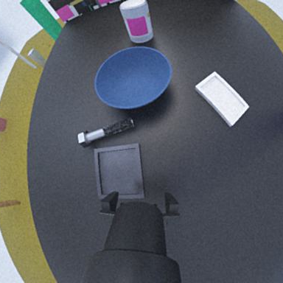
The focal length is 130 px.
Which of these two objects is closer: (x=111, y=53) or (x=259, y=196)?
(x=259, y=196)

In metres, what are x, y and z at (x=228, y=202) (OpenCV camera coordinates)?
(0.170, 0.120, 0.205)

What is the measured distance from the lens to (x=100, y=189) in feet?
0.811

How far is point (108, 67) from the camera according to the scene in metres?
0.260

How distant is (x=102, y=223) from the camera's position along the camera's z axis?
24.5 cm

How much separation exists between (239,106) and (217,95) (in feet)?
0.179

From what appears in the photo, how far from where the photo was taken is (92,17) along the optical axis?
0.396m

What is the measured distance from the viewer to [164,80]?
24.0cm

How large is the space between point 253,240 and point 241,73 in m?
0.410

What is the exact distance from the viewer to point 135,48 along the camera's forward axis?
242 mm

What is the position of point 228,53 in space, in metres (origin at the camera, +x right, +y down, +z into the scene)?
(0.233, -0.239, 0.252)

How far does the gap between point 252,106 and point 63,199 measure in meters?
0.501

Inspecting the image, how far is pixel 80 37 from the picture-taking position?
370 mm

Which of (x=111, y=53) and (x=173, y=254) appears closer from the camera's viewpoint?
(x=173, y=254)

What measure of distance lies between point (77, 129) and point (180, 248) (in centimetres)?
35.2

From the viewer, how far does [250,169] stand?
20.5cm
